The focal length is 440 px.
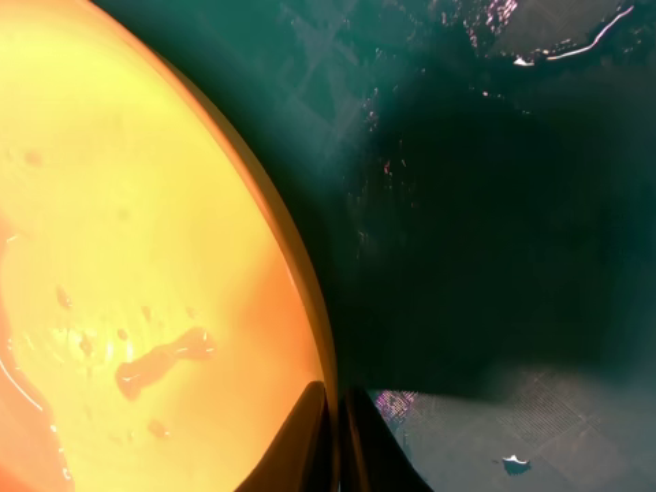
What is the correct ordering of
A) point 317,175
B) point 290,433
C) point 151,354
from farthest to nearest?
point 151,354, point 317,175, point 290,433

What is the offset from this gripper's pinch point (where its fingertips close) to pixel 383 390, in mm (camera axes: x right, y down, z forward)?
(12, -1, 9)

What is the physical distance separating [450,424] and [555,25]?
0.083m

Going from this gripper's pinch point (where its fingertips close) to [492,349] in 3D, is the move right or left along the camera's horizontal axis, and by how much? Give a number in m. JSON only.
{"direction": "right", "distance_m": 0.033}

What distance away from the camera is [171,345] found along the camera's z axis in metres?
0.121

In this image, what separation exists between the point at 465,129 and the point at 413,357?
50 mm

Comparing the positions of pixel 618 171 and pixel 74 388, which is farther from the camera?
pixel 74 388

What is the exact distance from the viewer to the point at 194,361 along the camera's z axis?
120 millimetres

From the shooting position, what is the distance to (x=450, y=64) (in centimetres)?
7.9

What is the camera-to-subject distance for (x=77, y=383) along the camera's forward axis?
141 millimetres

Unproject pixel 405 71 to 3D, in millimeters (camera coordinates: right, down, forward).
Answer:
(14, -33, 82)

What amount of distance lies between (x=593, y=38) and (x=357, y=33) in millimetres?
40

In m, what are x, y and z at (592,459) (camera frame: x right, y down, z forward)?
(0.055, 0.045, 0.091)

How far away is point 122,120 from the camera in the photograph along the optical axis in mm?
106

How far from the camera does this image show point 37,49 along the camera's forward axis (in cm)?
10.9

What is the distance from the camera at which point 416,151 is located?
0.281 ft

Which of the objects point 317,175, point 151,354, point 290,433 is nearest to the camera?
point 290,433

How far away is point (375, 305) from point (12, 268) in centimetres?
11.3

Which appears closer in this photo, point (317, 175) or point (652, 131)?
point (652, 131)

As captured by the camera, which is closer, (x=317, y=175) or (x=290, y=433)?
(x=290, y=433)

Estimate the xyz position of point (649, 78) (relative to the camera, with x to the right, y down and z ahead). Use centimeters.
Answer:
(5.2, -2.7, 7.0)

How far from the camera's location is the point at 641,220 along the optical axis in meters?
0.076

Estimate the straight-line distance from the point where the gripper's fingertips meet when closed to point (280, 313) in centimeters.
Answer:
2.5

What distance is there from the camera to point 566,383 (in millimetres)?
89

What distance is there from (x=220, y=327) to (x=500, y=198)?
2.89 inches

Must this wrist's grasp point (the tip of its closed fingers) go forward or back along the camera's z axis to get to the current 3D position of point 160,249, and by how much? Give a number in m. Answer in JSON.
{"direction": "forward", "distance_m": 0.019}
